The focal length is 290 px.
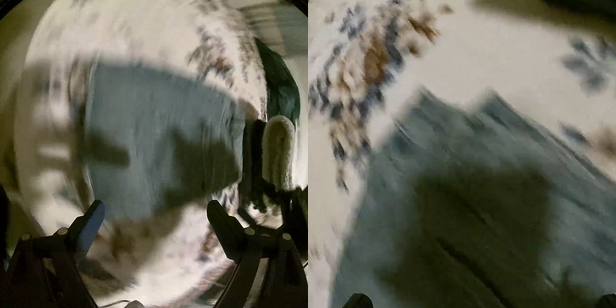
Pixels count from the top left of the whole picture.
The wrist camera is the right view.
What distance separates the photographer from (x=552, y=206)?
19.3cm

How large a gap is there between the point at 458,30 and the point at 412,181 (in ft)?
0.485

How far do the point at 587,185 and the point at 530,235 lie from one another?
0.177 feet

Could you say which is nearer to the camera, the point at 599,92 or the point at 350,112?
the point at 599,92

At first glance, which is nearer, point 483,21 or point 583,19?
point 583,19

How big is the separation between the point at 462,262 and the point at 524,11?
224 mm

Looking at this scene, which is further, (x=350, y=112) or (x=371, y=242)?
(x=350, y=112)

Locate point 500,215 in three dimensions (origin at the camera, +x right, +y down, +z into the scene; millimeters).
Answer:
(29, 45, 208)

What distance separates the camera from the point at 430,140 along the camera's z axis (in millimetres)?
246

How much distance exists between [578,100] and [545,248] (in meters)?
0.110

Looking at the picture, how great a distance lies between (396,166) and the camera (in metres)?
0.258

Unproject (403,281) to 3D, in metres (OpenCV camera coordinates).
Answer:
(-0.054, 0.112, 0.236)

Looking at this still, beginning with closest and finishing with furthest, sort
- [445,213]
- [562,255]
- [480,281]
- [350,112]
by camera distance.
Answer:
[562,255], [480,281], [445,213], [350,112]

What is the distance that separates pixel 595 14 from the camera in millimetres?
198

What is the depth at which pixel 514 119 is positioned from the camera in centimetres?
21.8

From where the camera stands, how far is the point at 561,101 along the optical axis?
0.202 metres

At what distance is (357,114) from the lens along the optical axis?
297mm

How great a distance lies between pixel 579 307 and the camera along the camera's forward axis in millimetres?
168

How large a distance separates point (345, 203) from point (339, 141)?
0.233 ft

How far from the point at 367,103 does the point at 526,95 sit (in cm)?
16.9

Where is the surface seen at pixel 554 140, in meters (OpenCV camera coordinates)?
(0.066, -0.011, 0.200)

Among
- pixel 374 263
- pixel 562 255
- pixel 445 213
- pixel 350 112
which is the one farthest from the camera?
pixel 350 112

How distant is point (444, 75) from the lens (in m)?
0.253
